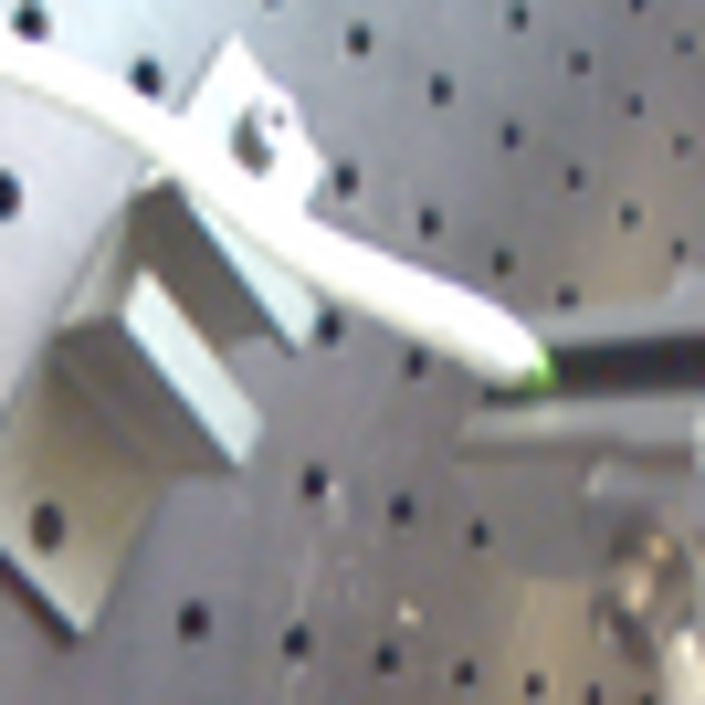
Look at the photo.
Let me know the depth of the spot at <499, 626>. Answer: ~26.3 cm
Is the spot at <152, 194> less than 50 cm from the camera? Answer: Yes
Need the closer of the spot at <341, 352> and the spot at <5, 583> to the camera. Answer: The spot at <5, 583>
